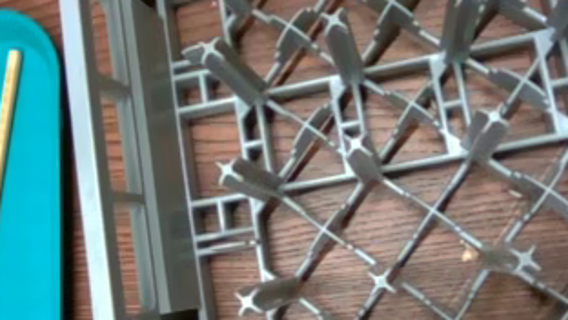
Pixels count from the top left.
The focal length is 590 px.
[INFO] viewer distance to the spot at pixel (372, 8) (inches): 12.8
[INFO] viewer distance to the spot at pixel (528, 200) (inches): 11.6
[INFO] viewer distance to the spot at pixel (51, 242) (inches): 13.7
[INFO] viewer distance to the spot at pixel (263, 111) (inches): 12.8
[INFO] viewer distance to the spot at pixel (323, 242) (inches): 12.1
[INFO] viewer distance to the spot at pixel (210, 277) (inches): 12.7
